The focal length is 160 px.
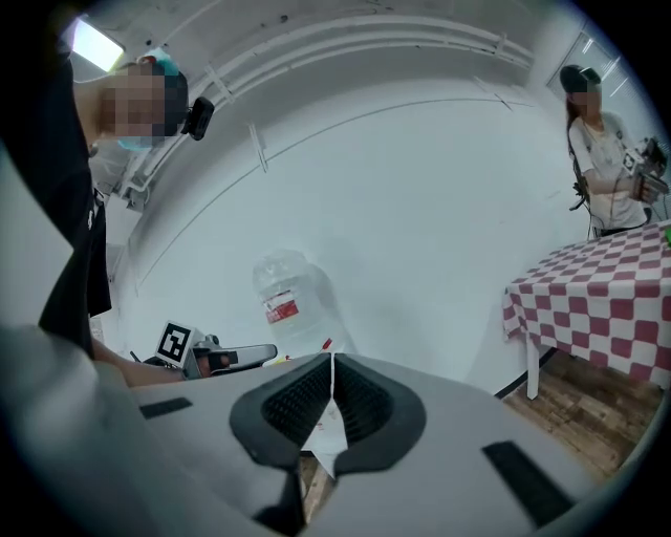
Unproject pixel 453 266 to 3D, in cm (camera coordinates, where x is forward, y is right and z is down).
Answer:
(70.5, 60.0, -4.3)

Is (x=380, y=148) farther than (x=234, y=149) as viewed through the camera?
No

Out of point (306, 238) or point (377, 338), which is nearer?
point (377, 338)

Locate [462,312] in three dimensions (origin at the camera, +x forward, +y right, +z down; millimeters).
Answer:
(680, 652, 188)

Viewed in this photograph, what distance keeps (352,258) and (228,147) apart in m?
1.583

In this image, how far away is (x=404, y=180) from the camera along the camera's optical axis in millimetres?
783

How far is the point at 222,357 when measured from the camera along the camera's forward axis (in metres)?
0.193

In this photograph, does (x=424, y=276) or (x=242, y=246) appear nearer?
(x=424, y=276)

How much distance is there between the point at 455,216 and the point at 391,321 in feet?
2.179

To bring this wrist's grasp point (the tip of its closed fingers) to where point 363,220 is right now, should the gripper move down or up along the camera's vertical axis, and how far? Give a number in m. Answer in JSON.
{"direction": "up", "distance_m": 0.344}

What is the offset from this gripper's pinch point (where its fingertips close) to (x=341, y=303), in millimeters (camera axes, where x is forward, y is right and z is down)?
(704, 34, 93)

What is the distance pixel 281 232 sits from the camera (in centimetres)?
90.6

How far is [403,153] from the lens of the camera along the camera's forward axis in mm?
793

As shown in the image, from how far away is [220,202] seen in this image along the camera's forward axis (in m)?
1.039

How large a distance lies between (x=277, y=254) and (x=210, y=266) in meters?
0.788

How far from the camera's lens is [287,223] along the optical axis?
90.2cm

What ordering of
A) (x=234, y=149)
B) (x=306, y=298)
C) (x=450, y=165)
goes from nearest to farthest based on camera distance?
(x=306, y=298) → (x=450, y=165) → (x=234, y=149)

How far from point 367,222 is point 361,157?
447mm

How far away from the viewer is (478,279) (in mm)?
670

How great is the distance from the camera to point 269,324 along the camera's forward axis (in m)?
0.631

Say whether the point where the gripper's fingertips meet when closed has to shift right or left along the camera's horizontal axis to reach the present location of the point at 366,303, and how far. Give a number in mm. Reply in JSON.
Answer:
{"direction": "right", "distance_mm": 160}

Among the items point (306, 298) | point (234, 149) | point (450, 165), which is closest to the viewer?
point (306, 298)

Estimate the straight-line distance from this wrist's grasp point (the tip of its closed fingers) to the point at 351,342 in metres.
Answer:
0.746

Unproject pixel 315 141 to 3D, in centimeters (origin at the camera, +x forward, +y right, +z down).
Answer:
(91.2, -14.7, -94.0)

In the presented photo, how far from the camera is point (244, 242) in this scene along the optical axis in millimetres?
958

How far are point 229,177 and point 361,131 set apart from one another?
107.9 cm

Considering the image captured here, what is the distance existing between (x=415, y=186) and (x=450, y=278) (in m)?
0.537
